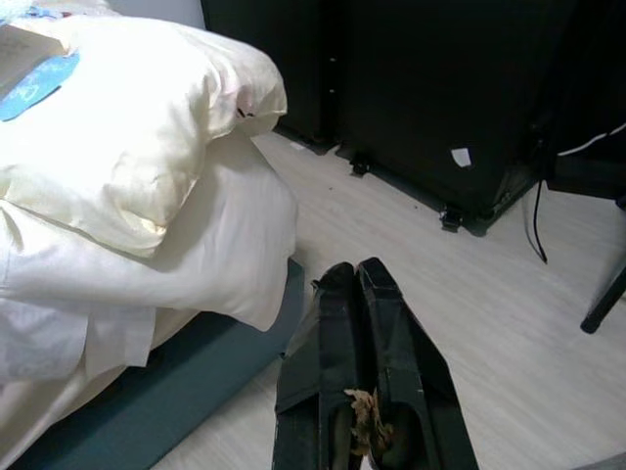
Checking the spot at (x=605, y=187) against the spot at (x=544, y=426), the one with less depth is the spot at (x=544, y=426).
The estimated depth of the spot at (x=342, y=215) from the camera is 1.000 m.
In camera coordinates, the spot at (x=398, y=169) has a depth of 0.998 m.
